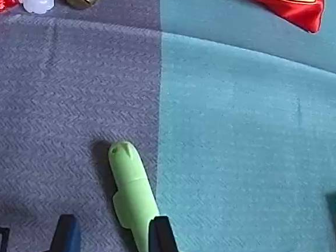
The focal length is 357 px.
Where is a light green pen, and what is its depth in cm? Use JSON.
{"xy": [130, 191], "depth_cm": 14.6}
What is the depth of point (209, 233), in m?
0.15
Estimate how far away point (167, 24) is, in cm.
19.7
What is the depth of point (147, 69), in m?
0.18
